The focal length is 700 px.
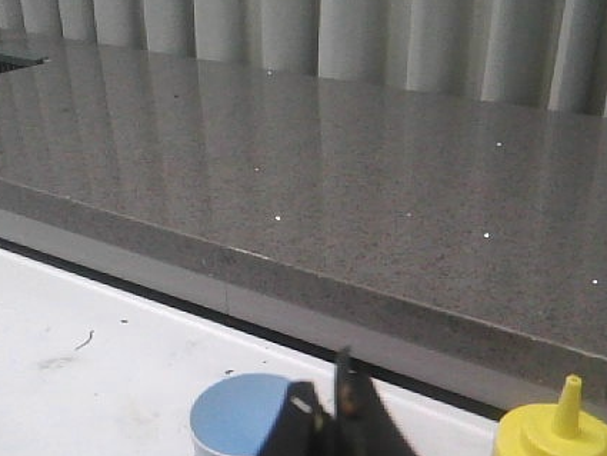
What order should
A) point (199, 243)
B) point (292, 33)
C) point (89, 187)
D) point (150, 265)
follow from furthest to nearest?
point (292, 33), point (89, 187), point (150, 265), point (199, 243)

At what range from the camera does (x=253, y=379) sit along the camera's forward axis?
0.446m

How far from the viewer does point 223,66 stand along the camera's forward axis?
4.444 ft

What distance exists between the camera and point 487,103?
1109 mm

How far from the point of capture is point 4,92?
1.190m

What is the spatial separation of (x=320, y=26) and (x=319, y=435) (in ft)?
4.142

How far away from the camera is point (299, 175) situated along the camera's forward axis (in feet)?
2.764

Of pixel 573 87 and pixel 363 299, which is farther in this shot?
pixel 573 87

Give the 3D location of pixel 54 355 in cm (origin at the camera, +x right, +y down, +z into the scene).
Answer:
(-23.9, 12.2, 68.3)

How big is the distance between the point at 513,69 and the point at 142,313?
725 mm

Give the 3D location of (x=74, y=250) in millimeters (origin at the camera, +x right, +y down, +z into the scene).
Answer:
(-263, 26, 818)

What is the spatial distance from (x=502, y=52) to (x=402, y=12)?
19.5 cm

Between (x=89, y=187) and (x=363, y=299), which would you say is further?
(x=89, y=187)

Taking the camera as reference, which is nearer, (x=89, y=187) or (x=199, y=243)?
(x=199, y=243)

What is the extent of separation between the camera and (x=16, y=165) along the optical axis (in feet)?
2.891

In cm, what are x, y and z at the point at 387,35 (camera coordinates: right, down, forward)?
(15.1, -34.5, 126.5)

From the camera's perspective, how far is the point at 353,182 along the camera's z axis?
82.2 cm

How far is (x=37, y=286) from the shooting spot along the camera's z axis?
0.803m

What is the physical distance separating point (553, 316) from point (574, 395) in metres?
0.254

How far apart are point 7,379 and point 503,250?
47.3 cm

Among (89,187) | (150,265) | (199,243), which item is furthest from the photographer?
(89,187)

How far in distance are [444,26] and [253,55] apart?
42.4 cm

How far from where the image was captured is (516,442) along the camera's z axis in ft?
1.077
